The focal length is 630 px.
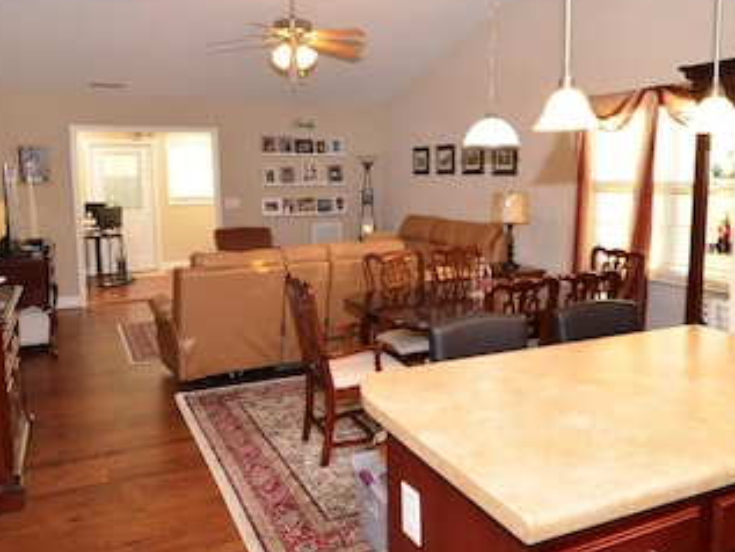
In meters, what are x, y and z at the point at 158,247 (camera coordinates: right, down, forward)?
(-3.30, -0.48, 9.86)

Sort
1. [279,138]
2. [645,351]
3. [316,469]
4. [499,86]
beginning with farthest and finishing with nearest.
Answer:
[279,138], [499,86], [316,469], [645,351]

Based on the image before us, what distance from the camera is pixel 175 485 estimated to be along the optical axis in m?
3.24

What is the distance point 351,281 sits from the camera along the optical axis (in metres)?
4.80

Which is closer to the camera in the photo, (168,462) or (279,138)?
(168,462)

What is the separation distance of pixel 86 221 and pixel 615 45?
24.3 feet

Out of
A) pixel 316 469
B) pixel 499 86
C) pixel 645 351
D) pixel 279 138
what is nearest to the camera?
pixel 645 351

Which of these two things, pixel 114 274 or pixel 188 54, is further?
pixel 114 274

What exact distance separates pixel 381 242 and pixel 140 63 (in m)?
3.56

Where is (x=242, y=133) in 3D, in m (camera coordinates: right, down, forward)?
(-1.66, -1.89, 8.15)

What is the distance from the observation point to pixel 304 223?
871 cm

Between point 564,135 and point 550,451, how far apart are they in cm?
468

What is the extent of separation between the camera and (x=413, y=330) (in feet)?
12.8

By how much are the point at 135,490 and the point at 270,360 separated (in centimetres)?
166

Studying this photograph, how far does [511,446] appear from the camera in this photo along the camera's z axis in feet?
4.85

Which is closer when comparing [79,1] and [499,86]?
[79,1]

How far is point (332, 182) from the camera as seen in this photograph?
28.8 ft

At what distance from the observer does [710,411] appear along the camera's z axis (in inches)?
66.7

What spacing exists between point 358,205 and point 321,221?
61 centimetres

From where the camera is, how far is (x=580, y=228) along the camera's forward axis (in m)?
5.45

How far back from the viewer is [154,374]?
4.95m

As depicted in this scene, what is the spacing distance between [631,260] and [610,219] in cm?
96

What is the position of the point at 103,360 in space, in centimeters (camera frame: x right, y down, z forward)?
(-224, 70, 534)
